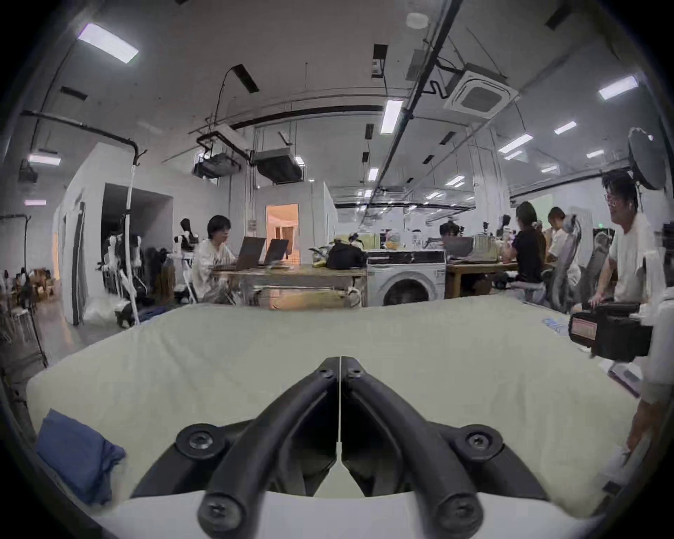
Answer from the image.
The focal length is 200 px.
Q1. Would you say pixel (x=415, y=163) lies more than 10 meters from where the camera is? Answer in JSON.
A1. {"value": false}

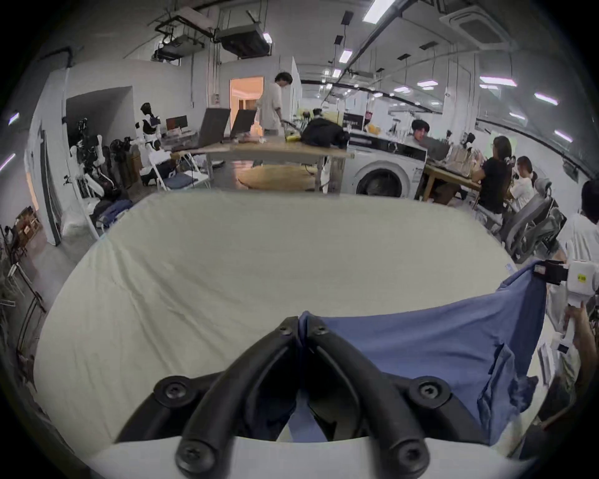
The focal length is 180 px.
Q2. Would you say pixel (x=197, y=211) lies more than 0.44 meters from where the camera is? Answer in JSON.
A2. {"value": true}

